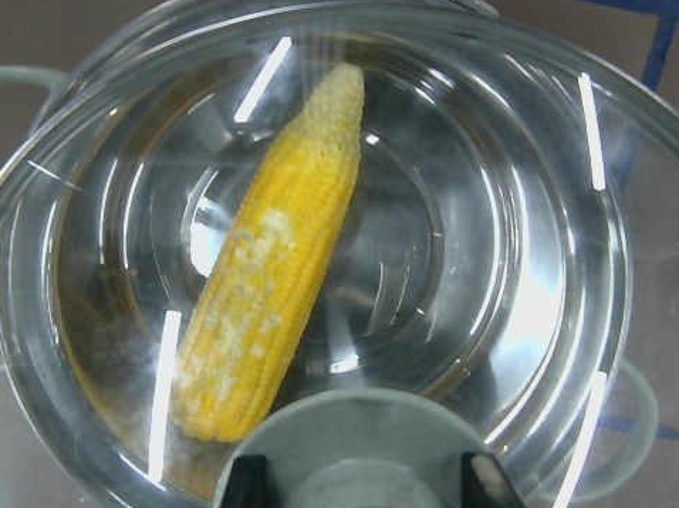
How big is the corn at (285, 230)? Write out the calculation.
Physical span ≈ 17.3 cm
Endpoints: (200, 438), (353, 67)
Span in pixels = sqrt((353 - 200)^2 + (438 - 67)^2) = 401 px
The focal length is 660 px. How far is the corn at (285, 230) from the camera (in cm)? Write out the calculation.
Depth = focal length * physical span / span in pixels = 660 * 17.3 / 401 = 28.5 cm
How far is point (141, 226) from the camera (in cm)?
25.6
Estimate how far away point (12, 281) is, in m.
0.198
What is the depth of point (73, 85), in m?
0.192
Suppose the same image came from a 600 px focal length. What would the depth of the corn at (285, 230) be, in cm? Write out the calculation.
Depth = focal length * physical span / span in pixels = 600 * 17.3 / 401 = 25.9 cm
